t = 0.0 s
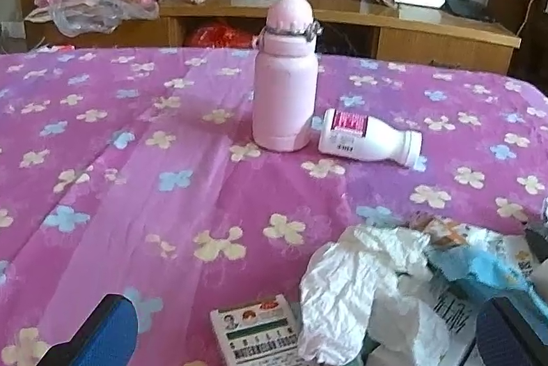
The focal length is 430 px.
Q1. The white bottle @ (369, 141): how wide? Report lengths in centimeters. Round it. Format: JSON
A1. {"estimate_cm": 5}

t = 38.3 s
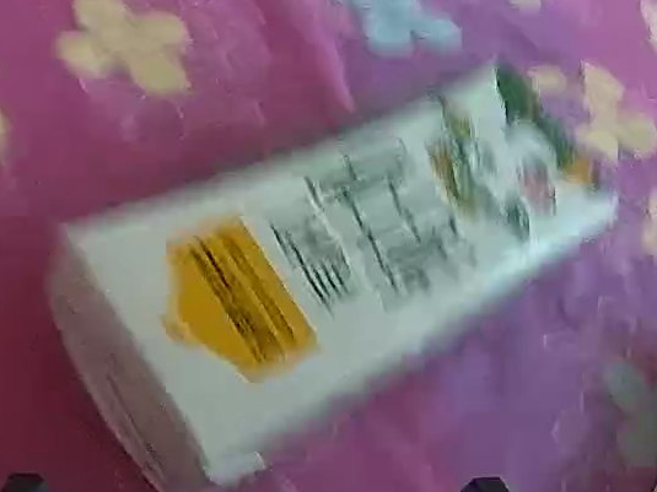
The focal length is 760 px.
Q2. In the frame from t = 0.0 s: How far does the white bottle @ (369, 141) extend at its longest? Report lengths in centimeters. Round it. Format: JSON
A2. {"estimate_cm": 11}

